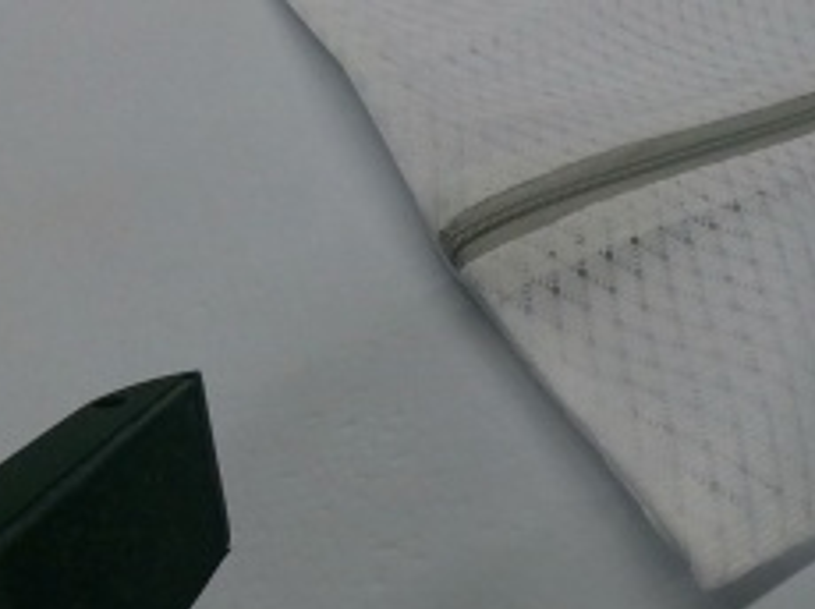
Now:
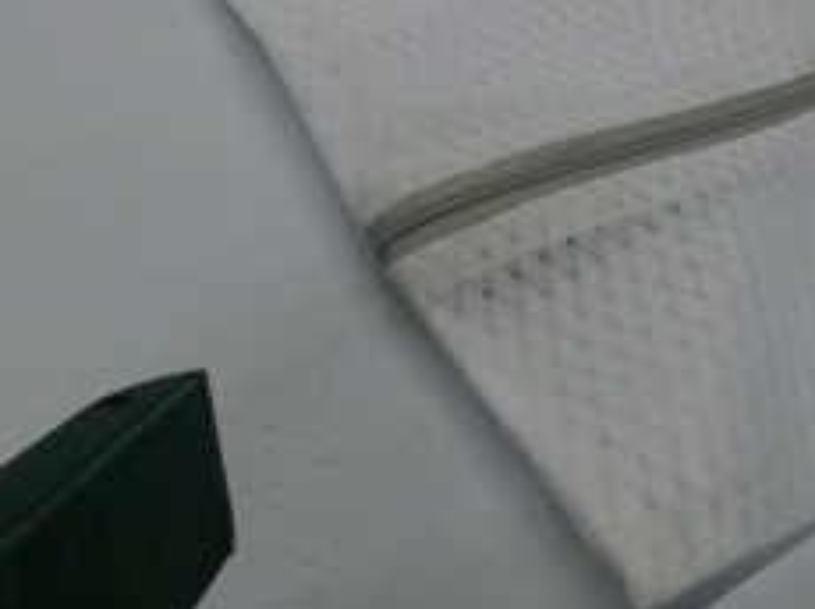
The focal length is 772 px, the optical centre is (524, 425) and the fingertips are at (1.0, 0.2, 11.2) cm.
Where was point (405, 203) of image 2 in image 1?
[475, 209]
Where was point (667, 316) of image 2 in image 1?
[730, 310]
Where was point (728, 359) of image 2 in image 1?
[789, 350]
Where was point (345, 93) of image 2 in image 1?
[417, 107]
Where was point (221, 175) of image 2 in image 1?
[304, 188]
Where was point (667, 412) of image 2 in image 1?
[730, 401]
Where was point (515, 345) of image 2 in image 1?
[582, 339]
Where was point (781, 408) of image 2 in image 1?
out of view
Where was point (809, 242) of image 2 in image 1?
out of view
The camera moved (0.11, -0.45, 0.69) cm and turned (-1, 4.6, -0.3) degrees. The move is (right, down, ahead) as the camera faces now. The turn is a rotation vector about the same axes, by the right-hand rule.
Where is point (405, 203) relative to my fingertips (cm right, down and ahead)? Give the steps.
In image 1: (475, 209)
Lens distortion: small
With the camera's turn undone = (475, 209) rotated by (1, -4.6, 0.3) degrees = (413, 192)
Shift in y = 192 - 203 = -11 px
Pixels from centre = 192 - 425 = -233 px
Depth = (focal length * move down - pixels from centre * move ahead) / shift = (772 * (-0.45) - (-233) * 0.69) / (-11) = (-347.4 - (-160.77)) / (-11) = -186.63 / (-11) = 17.0 cm
Right of the camera = (x - centre x) * depth / focal length = (405 - 524) * 17.0 / 772 = -2.6 cm
Down from the camera = (y - centre y) * depth / focal length = (203 - 425) * 17.0 / 772 = -4.9 cm
From the fingertips = (right, down, depth) - fingertips = (-2.6, -4.9, 17.0) - (1.0, 0.2, 11.2) = (-3.6, -5.1, 5.8) cm
Would closing now pinch that exact spot? no
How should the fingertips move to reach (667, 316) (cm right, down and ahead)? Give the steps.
In image 1: (730, 310)
Lens distortion: small
With the camera's turn undone = (730, 310) rotated by (1, -4.6, 0.3) degrees = (666, 299)
Shift in y = 299 - 316 = -17 px
Pixels from centre = 299 - 425 = -126 px
Depth = (focal length * move down - pixels from centre * move ahead) / shift = (772 * (-0.45) - (-126) * 0.69) / (-17) = (-347.4 - (-86.94)) / (-17) = -260.46 / (-17) = 15.3 cm
Right of the camera = (x - centre x) * depth / focal length = (667 - 524) * 15.3 / 772 = 2.8 cm
Down from the camera = (y - centre y) * depth / focal length = (316 - 425) * 15.3 / 772 = -2.2 cm
From the fingertips = (right, down, depth) - fingertips = (2.8, -2.2, 15.3) - (1.0, 0.2, 11.2) = (1.8, -2.4, 4.1) cm
Would closing now pinch that exact spot? no
